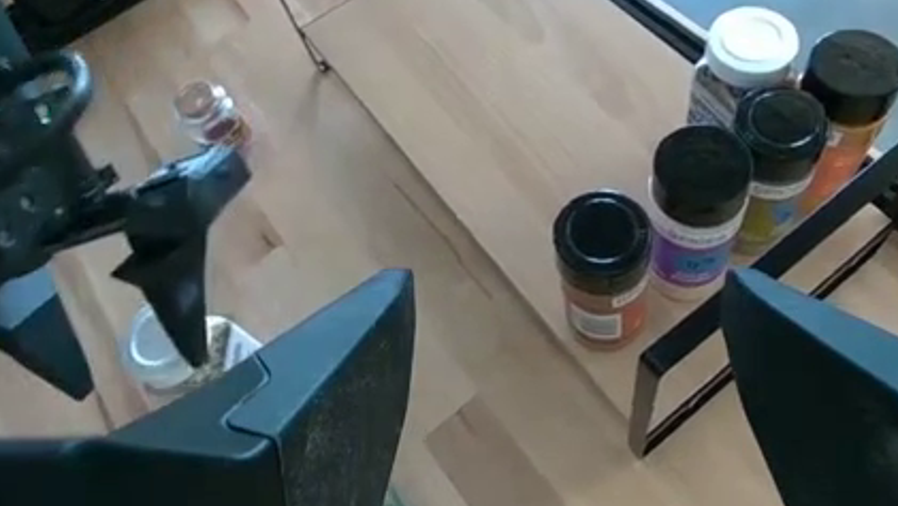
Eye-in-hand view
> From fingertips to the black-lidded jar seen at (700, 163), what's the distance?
Roughly 222 mm.
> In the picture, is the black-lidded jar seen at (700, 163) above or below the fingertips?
Above.
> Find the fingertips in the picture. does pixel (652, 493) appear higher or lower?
Lower.
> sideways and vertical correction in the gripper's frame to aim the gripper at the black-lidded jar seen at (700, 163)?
77 mm right and 49 mm down.
